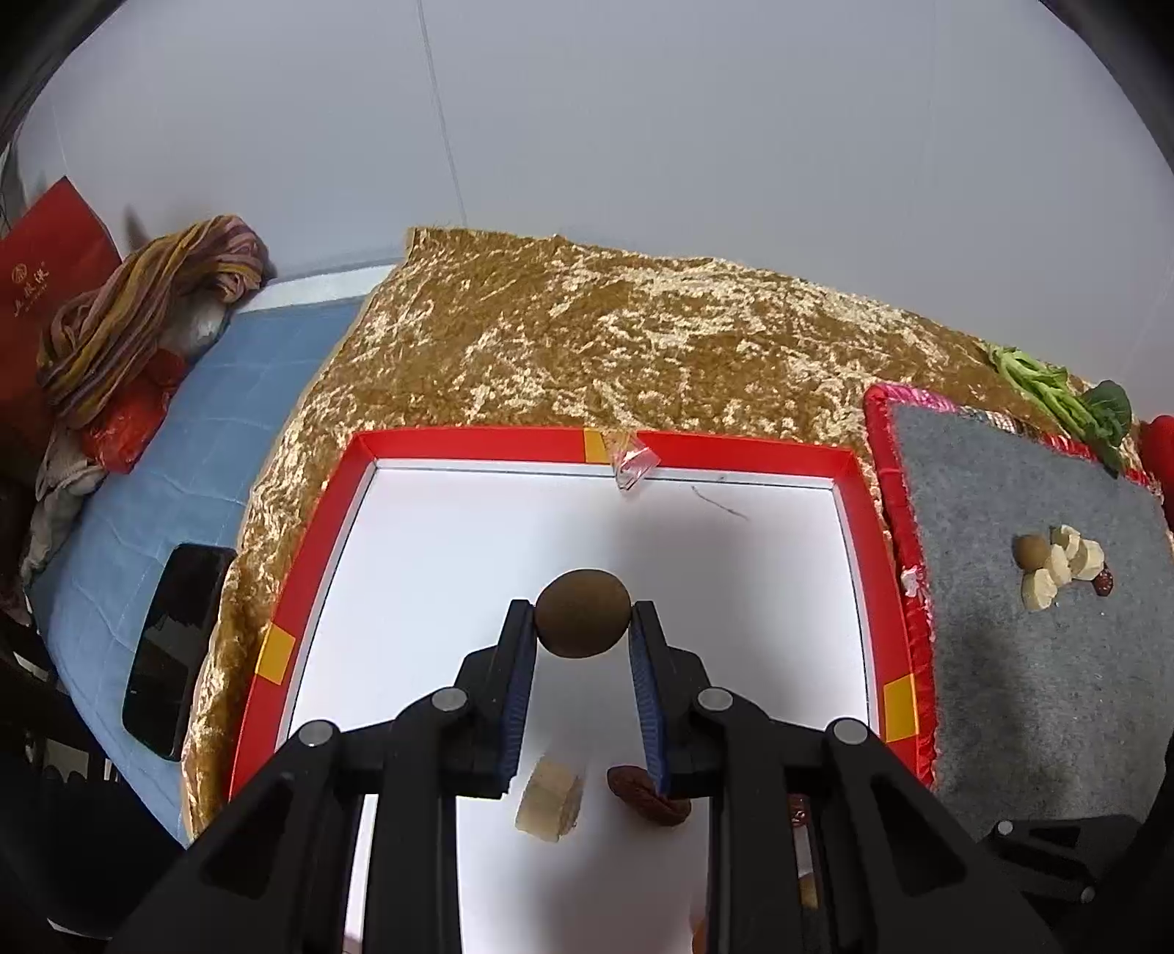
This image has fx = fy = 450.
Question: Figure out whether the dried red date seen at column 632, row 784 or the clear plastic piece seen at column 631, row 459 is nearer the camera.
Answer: the dried red date

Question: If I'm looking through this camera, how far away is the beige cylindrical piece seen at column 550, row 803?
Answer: approx. 11.5 centimetres

